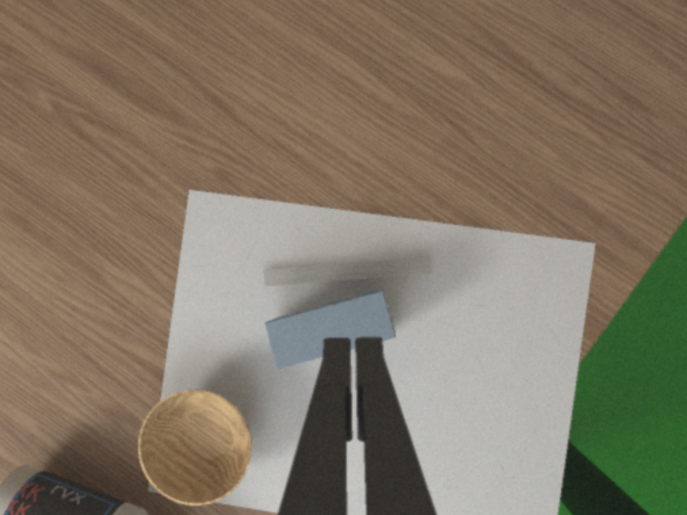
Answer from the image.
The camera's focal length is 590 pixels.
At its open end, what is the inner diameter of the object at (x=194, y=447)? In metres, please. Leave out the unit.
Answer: 0.084
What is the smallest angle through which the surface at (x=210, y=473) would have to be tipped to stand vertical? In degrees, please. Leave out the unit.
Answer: 42
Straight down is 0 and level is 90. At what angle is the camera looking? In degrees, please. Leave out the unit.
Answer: 4
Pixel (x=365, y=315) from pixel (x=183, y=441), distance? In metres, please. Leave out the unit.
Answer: 0.192
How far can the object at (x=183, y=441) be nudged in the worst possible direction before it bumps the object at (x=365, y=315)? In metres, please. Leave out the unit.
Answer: 0.048
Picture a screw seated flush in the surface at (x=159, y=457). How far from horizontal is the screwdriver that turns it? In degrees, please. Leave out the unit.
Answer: 31
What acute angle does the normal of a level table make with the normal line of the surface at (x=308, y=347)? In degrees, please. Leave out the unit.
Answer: 0
